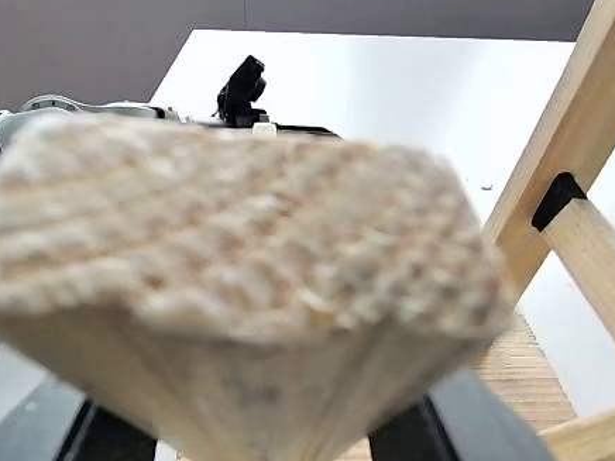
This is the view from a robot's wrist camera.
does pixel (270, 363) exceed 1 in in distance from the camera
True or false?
true
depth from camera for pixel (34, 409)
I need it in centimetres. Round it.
~6 cm
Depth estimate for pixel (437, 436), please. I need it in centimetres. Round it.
~6 cm
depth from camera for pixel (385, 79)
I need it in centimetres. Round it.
~68 cm
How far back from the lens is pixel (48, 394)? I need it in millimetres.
~63 mm
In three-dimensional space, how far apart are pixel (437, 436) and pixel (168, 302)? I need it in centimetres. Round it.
~4 cm
